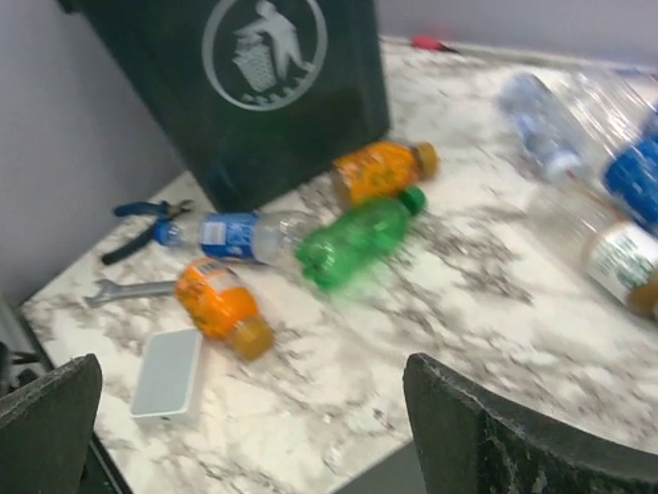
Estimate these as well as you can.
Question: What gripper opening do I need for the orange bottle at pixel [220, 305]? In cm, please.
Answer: 6.5 centimeters

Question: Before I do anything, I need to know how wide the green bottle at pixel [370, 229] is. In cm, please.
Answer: 5.8 centimeters

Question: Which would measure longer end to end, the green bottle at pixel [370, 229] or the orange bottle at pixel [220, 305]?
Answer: the green bottle

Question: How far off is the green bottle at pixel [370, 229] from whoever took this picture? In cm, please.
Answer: 52.6 centimeters

